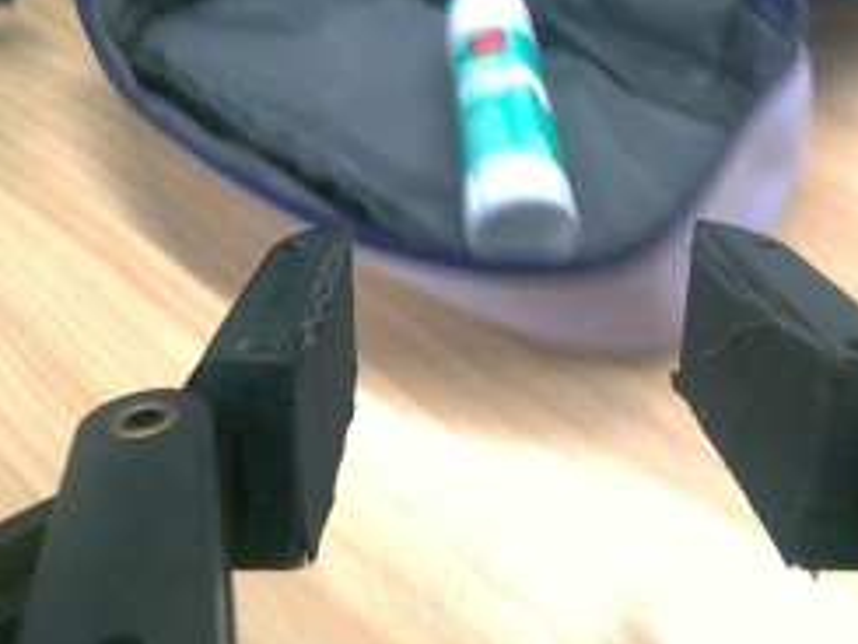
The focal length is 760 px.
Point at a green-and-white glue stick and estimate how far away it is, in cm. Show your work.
Position in the image: (513, 113)
Opposite edges: (452, 125), (550, 115)
Span in the image = √((550 − 452)² + (125 − 115)²) = 99 px
Real span ≈ 2.5 cm
Distance from the camera = focal length × real span / span in the image = 760 × 2.5 / 99 = 19.2 cm
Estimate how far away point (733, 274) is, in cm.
8.8
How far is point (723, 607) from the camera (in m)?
0.14
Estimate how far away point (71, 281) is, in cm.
20.7
